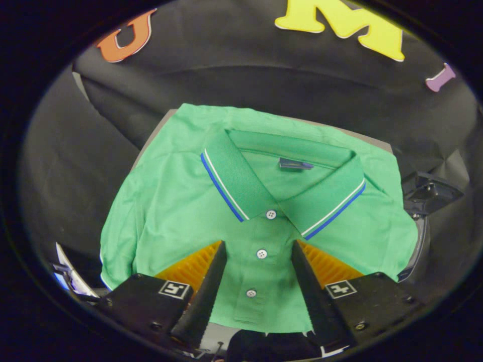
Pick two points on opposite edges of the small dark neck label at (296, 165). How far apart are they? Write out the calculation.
Physical size ≈ 3.1 cm
Edge pixels: (279, 162), (311, 168)
Size in pixels = √((311 - 279)² + (168 - 162)²) = 33 px
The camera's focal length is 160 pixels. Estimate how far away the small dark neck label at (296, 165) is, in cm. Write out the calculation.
Depth = focal length · physical size / size in pixels = 160 · 3.1 / 33 = 15.0 cm
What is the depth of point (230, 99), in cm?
49.9
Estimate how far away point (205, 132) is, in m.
0.168
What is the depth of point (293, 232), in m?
0.125
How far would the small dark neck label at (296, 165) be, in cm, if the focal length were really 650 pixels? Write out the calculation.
Depth = focal length · physical size / size in pixels = 650 · 3.1 / 33 = 61.1 cm
